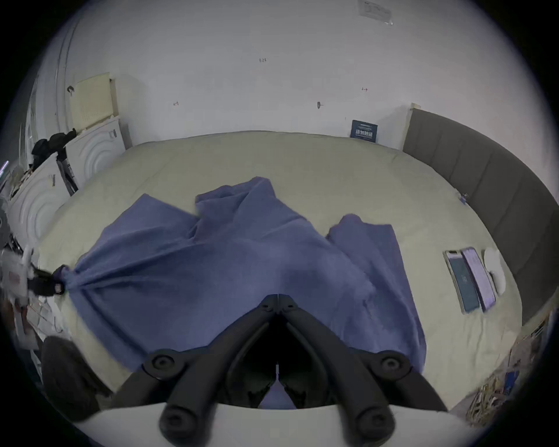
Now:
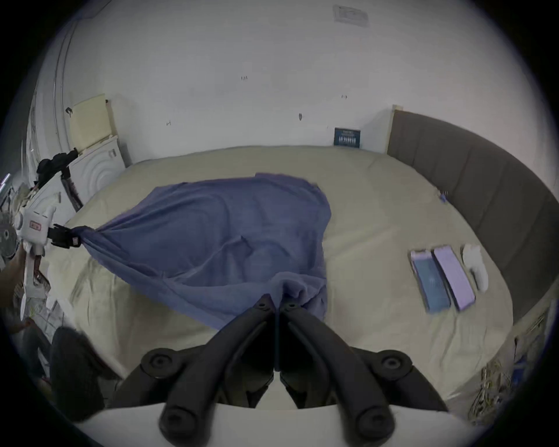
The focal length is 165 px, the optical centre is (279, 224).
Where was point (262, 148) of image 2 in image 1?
[277, 134]
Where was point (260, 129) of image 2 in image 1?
[274, 115]
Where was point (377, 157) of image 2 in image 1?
[395, 154]
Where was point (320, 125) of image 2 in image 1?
[337, 116]
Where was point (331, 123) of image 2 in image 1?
[349, 115]
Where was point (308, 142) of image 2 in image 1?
[324, 132]
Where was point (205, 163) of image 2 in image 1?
[216, 146]
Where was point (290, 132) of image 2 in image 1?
[306, 121]
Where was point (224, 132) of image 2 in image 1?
[235, 115]
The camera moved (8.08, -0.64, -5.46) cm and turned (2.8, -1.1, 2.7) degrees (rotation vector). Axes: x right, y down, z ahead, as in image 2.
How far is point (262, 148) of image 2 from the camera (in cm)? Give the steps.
In image 1: (277, 134)
Lens distortion: too large to triangulate
Estimated depth ≈ 90.9 cm
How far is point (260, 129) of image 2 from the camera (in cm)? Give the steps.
In image 1: (274, 115)
Lens distortion: too large to triangulate
Estimated depth ≈ 93.4 cm
